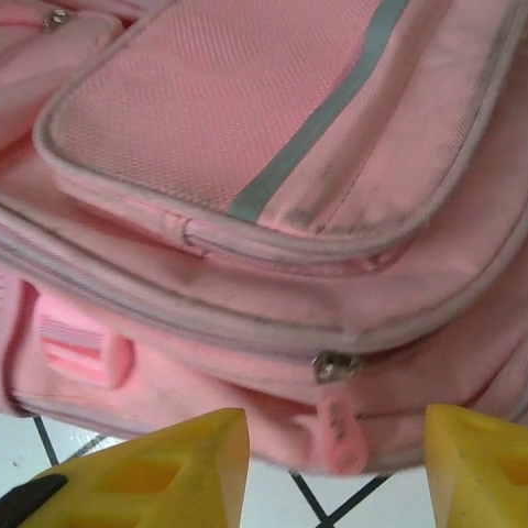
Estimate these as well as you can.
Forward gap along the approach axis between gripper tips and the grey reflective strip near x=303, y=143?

The grey reflective strip near x=303, y=143: 7.4 centimeters.

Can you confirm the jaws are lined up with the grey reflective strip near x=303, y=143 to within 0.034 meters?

no

